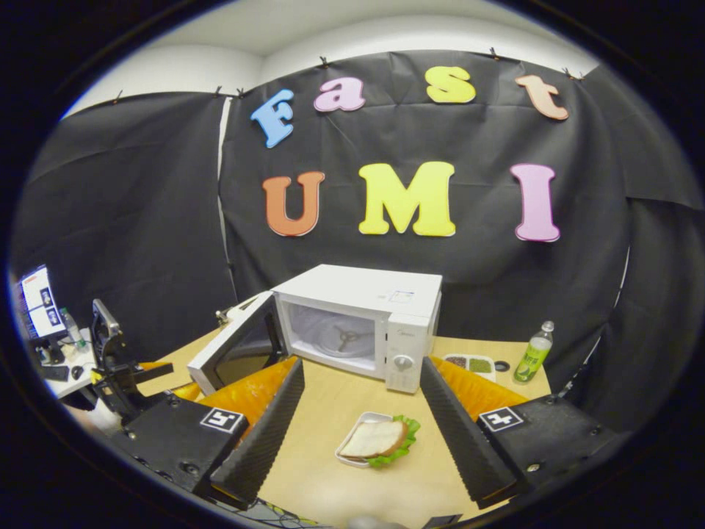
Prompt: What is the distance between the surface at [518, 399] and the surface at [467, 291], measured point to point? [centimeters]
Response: About 77.7 centimeters.

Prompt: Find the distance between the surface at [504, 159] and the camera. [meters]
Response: About 0.607 meters.

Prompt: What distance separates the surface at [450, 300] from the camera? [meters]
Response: About 0.806 meters.

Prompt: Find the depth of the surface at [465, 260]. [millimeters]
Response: About 753 millimeters.

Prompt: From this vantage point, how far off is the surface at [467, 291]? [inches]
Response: About 30.3 inches.

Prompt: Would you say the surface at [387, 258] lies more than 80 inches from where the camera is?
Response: Nope.

